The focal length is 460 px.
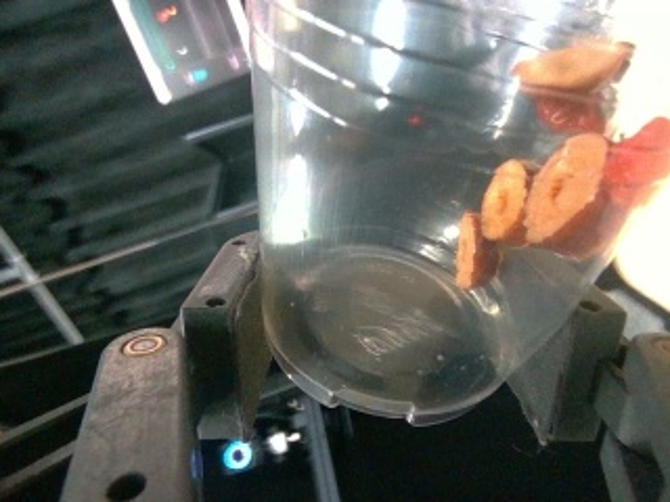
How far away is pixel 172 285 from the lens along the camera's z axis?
1950 mm

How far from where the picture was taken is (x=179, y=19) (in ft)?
4.50

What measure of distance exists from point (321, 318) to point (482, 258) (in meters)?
0.03

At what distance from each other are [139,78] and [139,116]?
0.13 metres

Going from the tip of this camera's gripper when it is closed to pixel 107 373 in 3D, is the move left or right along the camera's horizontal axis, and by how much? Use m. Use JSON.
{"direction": "left", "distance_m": 0.043}

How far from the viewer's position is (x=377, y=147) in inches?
2.63

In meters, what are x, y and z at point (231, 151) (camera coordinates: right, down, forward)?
(-0.383, -0.368, 1.688)

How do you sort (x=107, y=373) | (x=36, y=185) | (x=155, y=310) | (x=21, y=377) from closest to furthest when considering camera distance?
(x=107, y=373), (x=21, y=377), (x=36, y=185), (x=155, y=310)

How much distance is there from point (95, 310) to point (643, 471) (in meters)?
2.21

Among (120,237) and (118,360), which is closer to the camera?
(118,360)

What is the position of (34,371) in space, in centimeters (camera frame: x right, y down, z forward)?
(-88.9, 35.7, 134.3)

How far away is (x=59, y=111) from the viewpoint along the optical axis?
5.295 ft

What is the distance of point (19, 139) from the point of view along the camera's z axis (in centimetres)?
164.1

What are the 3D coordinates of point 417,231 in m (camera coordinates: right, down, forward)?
(0.013, -0.003, 0.072)

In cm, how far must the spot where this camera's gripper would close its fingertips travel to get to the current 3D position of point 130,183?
183.8

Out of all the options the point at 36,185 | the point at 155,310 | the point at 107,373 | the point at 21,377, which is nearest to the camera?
the point at 107,373

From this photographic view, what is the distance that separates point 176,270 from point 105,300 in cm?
35.0

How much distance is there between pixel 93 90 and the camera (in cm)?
159.1

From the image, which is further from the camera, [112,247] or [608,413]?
[112,247]

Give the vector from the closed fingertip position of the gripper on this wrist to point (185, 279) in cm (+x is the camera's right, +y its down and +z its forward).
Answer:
(-64.7, 11.3, 182.5)

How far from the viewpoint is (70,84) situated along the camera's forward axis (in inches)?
62.08

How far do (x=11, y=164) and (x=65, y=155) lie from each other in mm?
200

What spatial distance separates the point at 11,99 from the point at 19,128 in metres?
0.10

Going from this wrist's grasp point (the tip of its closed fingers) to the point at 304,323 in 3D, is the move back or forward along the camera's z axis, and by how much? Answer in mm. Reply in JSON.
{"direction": "back", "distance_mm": 30}

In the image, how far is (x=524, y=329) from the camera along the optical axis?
3.10 inches

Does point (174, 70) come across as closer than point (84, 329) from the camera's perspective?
Yes

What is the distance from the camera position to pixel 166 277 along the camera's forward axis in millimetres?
1931
